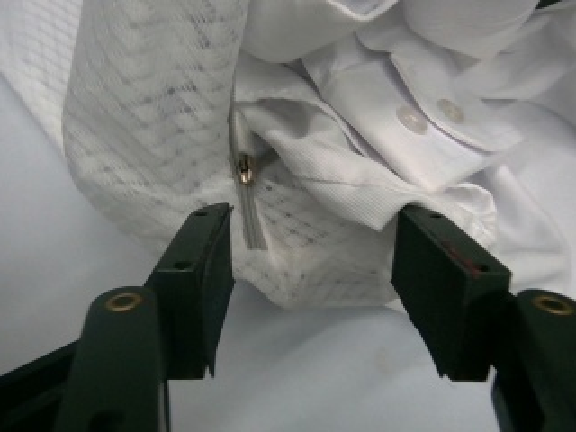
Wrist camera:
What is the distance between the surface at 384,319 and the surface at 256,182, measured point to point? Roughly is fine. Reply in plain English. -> A straight line from the surface at 384,319 to the surface at 256,182 would be 8cm long.
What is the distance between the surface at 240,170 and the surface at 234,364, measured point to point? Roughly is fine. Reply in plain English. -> A straight line from the surface at 240,170 to the surface at 234,364 would be 8cm long.
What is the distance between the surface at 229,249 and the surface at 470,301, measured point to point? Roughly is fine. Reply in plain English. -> A straight line from the surface at 229,249 to the surface at 470,301 would be 5cm long.
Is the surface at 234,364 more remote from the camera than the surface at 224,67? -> yes
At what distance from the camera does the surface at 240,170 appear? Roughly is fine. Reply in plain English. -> The camera is separated from the surface at 240,170 by 12cm.
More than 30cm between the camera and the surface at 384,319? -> no
